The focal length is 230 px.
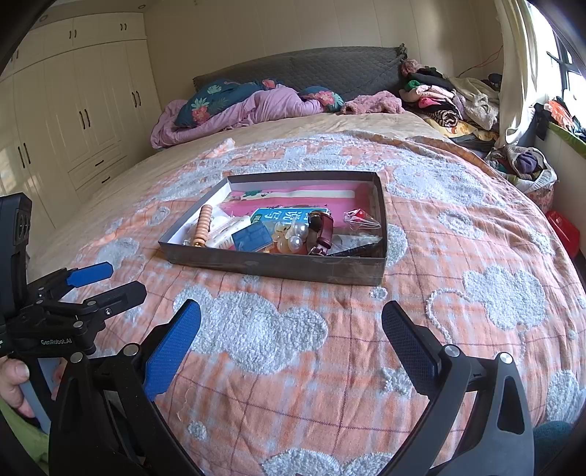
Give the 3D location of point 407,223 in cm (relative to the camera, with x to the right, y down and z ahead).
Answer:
(16.4, -2.4, 28.8)

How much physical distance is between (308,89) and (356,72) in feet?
1.990

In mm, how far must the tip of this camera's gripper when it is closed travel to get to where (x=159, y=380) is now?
86

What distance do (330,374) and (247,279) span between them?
0.479 feet

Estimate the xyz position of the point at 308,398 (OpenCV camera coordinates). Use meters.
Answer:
(0.014, 0.128, 0.149)

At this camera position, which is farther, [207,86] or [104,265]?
[207,86]

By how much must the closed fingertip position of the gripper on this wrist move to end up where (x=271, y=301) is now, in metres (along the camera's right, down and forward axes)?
(-0.022, 0.030, 0.108)

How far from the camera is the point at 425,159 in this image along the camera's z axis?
0.501m

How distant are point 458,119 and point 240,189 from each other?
63.47 inches

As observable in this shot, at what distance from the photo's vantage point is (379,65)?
4.618ft

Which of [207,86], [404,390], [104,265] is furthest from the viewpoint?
[207,86]

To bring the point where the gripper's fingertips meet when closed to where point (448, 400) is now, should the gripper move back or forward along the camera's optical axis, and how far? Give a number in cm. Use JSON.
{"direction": "back", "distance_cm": 8.9}

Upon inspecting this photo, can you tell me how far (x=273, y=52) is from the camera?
1.655 meters

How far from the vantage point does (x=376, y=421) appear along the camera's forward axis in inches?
4.75

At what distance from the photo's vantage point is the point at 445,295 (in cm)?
18.8

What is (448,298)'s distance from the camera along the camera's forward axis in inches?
7.28

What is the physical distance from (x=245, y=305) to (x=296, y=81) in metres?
2.089

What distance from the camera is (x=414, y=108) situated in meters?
1.294

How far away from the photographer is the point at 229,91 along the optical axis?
4.427 feet

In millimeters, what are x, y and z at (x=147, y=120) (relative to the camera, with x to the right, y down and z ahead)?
(-1774, -1478, 2067)

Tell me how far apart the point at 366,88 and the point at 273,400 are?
6.978 ft

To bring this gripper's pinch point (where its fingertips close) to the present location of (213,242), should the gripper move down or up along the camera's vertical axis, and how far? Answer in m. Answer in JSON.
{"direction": "up", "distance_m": 0.034}

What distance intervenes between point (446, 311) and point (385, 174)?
34.6 centimetres

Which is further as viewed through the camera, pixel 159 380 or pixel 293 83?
pixel 293 83

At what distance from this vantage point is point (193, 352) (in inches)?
7.64

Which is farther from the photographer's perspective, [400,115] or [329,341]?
[400,115]

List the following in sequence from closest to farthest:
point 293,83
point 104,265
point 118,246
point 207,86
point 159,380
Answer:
1. point 159,380
2. point 104,265
3. point 118,246
4. point 207,86
5. point 293,83
